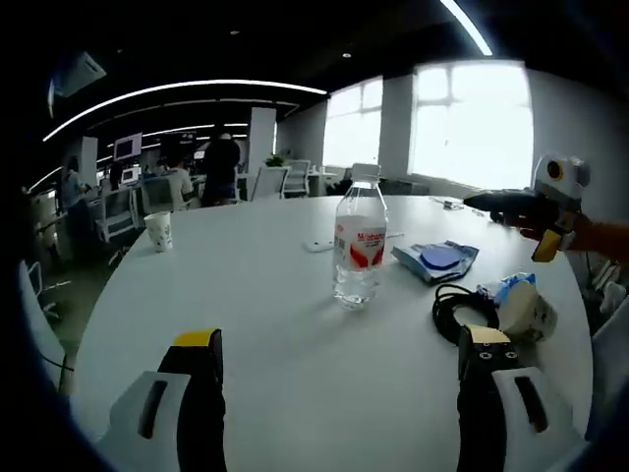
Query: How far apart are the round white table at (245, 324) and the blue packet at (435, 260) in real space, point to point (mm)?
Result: 358 mm
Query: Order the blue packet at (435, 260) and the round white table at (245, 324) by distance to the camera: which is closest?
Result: The round white table
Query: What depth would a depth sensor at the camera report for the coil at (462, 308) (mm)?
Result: 257 mm
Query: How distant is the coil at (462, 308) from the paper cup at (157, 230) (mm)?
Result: 603 mm
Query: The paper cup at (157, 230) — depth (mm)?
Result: 338 mm
